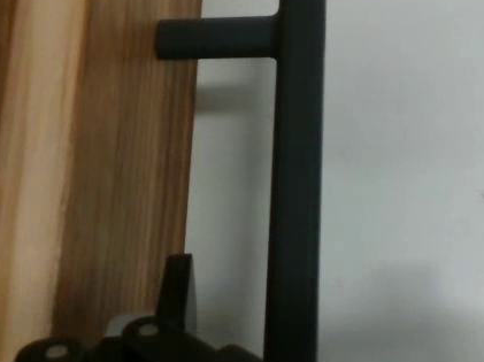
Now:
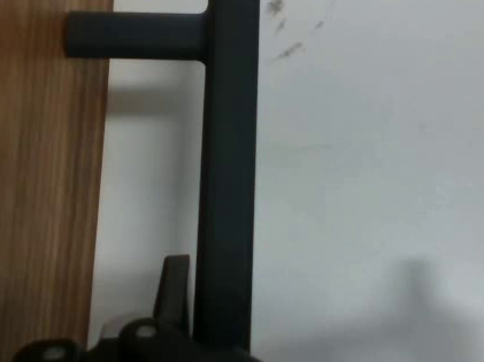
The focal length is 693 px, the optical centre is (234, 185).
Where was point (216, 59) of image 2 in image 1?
moved
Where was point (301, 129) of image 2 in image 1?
out of view
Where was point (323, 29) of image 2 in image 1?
out of view
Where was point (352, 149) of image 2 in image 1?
out of view
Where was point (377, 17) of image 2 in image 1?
out of view
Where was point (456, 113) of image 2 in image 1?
out of view
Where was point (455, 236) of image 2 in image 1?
out of view
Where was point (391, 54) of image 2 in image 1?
out of view
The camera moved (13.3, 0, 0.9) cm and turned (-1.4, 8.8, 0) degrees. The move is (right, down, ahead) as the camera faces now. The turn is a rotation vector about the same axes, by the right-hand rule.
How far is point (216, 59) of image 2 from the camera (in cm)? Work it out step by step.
Match in image 1: it moved, so can't triangulate
Depth by eye: about 18.2 cm
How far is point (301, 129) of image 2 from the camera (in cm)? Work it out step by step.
Match in image 1: out of view, so can't triangulate
Depth by eye: about 25.1 cm
